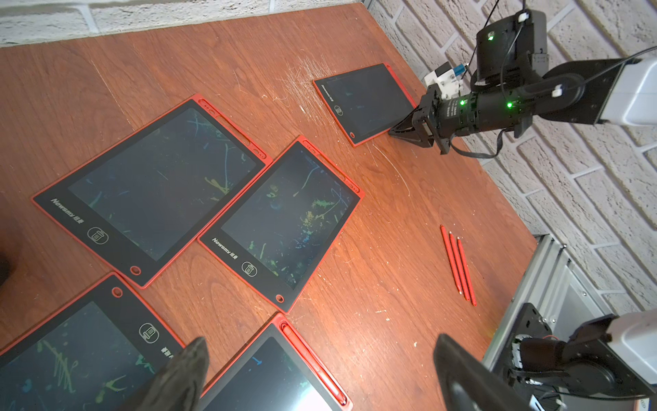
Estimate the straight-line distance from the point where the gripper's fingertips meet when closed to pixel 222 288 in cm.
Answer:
22.2

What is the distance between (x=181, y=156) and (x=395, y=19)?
1.926 feet

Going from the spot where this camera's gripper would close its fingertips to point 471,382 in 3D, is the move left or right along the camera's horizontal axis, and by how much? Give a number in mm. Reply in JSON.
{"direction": "right", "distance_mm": 46}

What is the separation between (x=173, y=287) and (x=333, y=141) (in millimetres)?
307

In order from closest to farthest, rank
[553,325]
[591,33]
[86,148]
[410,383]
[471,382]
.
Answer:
1. [471,382]
2. [86,148]
3. [410,383]
4. [591,33]
5. [553,325]

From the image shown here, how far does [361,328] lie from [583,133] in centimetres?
53.1

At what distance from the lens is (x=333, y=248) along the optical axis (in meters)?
0.345

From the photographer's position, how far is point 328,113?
0.424 m

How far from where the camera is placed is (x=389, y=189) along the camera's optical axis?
42.0cm

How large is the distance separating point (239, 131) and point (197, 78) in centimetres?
10.2

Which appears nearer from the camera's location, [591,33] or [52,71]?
[52,71]

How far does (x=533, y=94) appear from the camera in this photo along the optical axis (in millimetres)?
284

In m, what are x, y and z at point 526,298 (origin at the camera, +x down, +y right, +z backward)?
(0.162, 0.404, -0.457)

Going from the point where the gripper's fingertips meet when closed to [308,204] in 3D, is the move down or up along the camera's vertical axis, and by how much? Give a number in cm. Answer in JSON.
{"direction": "up", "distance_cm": 5.9}

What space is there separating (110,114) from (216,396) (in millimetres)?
341

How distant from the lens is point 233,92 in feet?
1.202

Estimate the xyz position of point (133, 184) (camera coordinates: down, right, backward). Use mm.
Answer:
(-30, -228, -275)

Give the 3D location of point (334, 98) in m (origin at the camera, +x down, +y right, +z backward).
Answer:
(-0.201, 0.021, -0.440)

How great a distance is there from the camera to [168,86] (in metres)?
0.332

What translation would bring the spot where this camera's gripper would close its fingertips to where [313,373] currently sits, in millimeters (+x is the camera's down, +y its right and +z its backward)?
(136, -13, -188)

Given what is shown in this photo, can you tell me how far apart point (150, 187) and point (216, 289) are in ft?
0.466

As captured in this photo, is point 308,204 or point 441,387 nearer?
point 441,387

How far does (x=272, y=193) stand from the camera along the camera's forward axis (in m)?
0.335

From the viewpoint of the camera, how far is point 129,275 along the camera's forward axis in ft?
0.810

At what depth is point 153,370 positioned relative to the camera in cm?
23.1

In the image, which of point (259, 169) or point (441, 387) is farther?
point (259, 169)

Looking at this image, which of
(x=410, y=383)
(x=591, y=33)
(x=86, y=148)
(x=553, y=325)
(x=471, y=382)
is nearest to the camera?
(x=471, y=382)
